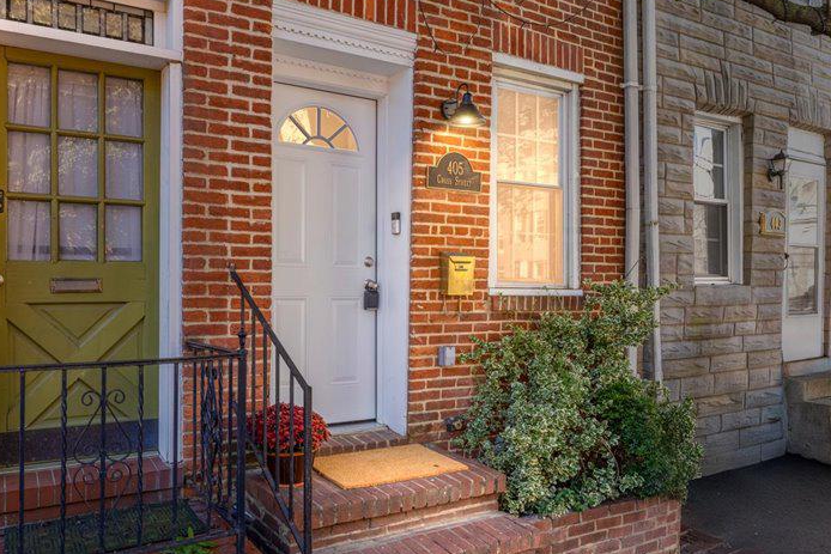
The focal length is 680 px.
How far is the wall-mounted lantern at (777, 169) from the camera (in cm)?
628.1
